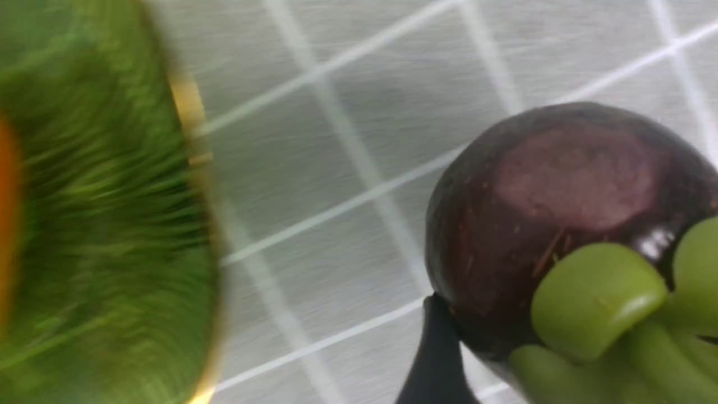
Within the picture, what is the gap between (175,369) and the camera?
0.555 ft

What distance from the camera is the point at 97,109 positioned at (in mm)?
160

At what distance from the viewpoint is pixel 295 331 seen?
177 millimetres

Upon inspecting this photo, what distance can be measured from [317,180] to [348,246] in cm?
2.4

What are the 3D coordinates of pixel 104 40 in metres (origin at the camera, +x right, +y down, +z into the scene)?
(-0.080, -0.052, 0.154)

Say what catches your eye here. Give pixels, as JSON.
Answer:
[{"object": "dark purple ball", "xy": [561, 213]}]

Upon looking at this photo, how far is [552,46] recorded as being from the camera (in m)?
0.152

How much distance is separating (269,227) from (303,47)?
0.192ft

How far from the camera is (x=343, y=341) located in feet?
0.580

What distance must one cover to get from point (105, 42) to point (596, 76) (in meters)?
0.148

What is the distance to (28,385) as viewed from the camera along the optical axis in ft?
0.597

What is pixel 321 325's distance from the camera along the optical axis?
6.94 inches

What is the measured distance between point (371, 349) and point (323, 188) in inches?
2.31

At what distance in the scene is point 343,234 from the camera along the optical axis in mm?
168

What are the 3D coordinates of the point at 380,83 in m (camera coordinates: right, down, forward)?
(0.003, -0.039, 0.157)
